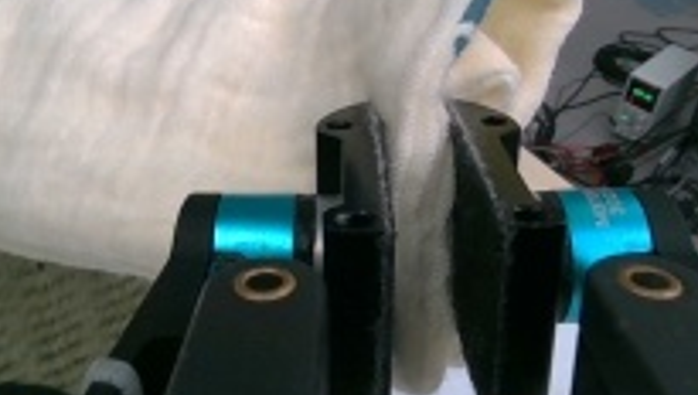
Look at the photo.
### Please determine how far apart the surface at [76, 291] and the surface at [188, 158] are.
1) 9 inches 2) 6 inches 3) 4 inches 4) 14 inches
2)

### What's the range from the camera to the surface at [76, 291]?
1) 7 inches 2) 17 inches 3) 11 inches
3)

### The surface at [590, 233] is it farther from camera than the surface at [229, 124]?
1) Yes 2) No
2)

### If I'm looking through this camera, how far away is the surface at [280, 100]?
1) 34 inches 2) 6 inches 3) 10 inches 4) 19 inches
2)

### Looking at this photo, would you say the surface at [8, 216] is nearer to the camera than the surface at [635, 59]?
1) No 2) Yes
2)

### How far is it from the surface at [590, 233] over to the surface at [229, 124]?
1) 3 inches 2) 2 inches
1)

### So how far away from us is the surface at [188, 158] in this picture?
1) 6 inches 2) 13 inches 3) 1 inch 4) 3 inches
1)

